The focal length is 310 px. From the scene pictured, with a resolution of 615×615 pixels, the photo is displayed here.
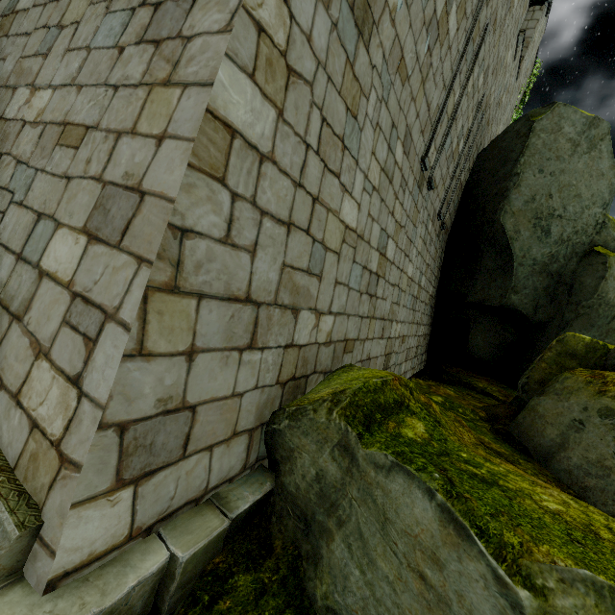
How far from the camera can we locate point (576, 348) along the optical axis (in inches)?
194

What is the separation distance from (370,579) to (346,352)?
2.75 m

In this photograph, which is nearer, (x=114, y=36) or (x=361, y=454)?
(x=361, y=454)

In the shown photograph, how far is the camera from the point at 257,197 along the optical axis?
2.21 meters

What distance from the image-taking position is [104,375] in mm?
1578

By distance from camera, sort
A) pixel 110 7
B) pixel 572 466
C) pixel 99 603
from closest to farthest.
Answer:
pixel 99 603 → pixel 110 7 → pixel 572 466

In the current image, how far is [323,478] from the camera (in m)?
2.17

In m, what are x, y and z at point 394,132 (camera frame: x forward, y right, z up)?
(4.51, 1.27, 2.57)

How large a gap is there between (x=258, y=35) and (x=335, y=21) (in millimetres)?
1181

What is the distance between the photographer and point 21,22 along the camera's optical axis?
3.62 m

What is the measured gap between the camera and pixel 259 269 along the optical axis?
236 cm

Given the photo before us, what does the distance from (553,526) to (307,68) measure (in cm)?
332

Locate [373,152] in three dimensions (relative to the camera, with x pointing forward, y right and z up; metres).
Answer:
(3.95, 0.84, 1.99)

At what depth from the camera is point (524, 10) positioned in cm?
938

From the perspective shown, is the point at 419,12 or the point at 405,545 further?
the point at 419,12

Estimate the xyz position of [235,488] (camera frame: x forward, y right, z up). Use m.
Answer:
(2.45, -0.57, -1.45)

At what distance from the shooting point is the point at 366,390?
260 cm

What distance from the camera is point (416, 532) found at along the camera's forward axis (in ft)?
5.03

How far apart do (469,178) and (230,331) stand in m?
11.8

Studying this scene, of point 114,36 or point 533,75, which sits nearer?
point 114,36

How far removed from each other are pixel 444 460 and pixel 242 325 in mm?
1642

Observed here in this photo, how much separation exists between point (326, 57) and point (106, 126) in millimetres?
1861

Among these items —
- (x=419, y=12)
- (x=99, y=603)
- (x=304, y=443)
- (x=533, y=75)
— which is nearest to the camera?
(x=99, y=603)
